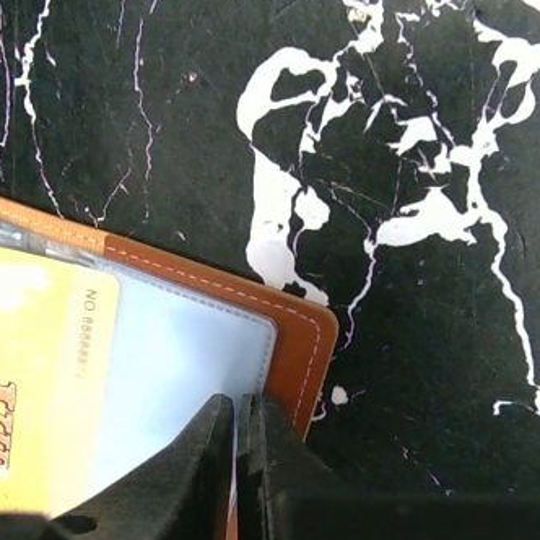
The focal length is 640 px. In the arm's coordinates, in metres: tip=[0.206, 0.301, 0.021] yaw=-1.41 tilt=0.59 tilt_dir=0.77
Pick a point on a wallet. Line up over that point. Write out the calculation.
Wallet: pixel (282, 334)
Spot straight below the gripper: (237, 404)
Gap right in the picture ≈ 0.010 m
Gap up in the picture ≈ 0.018 m
Picture right, in the arm's axes = (cos(yaw), sin(yaw)) = (cos(-1.41), sin(-1.41)) = (0.160, -0.987)
Picture up, in the arm's axes = (-sin(yaw), cos(yaw)) = (0.987, 0.160)
Move = gap right × picture right + gap up × picture up = 0.010 × (0.160, -0.987) + 0.018 × (0.987, 0.160) = (0.019, -0.007) m
New position = tip + move = (0.206, 0.301) + (0.019, -0.007) = (0.225, 0.294) m
Length of the move = √(0.019² + (-0.007)²) = 0.02025 m
Lined up already (within 0.02 m)? 0.02025 ≥ 0.02, so no
